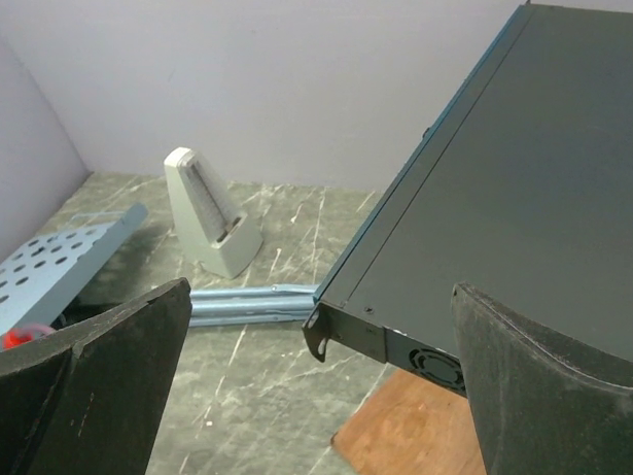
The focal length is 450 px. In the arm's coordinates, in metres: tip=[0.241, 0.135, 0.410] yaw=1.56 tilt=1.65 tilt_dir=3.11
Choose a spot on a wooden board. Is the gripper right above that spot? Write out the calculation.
Wooden board: at (408, 442)
Spot straight below the gripper: (355, 409)
Error right in the picture ≈ 0.021 m
Error up in the picture ≈ 0.089 m (measured in the arm's xy plane; from this camera angle, the point appears below the landing spot)
Picture right, in the arm's axes = (cos(yaw), sin(yaw)) = (cos(1.56), sin(1.56)) = (0.011, 1.000)
Picture up, in the arm's axes = (-sin(yaw), cos(yaw)) = (-1.000, 0.011)
Move = error right · picture right + error up · picture up = 0.021 · (0.011, 1.000) + 0.089 · (-1.000, 0.011) = (-0.089, 0.022) m
Goal = tip + move = (0.241, 0.135) + (-0.089, 0.022) = (0.152, 0.157) m
Distance to move = √((-0.089)² + 0.022²) = 0.092 m
Lined up (within 0.02 m)? 0.092 ≥ 0.02, so no
